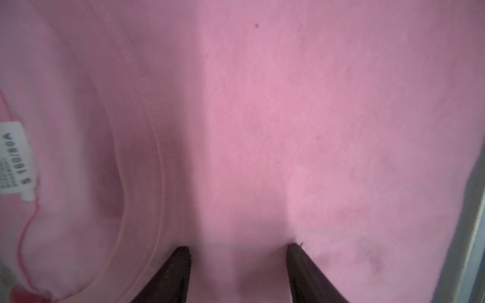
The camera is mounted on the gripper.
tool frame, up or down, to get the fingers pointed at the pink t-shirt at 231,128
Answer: up
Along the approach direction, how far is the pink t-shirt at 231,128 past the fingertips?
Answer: 14 mm
